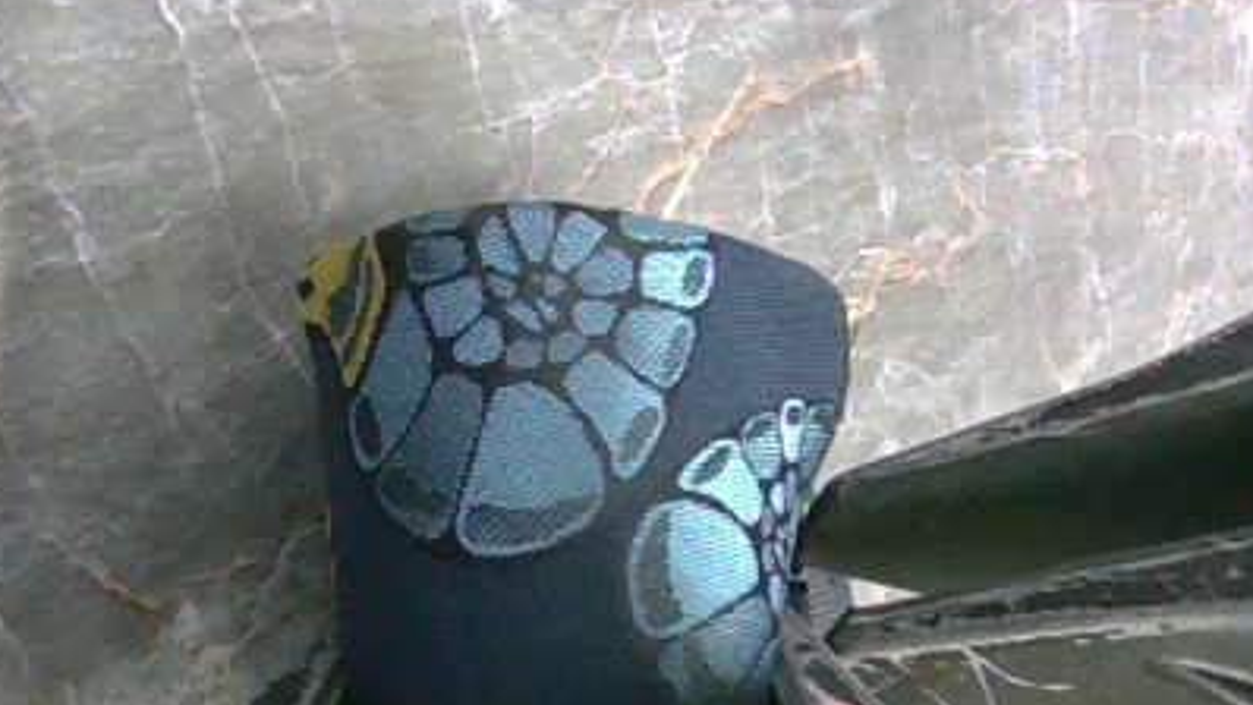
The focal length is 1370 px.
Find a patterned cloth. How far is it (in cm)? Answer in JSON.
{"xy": [580, 360], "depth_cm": 10.8}
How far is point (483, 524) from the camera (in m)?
0.11
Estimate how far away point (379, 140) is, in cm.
16.0
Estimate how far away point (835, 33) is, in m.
0.22
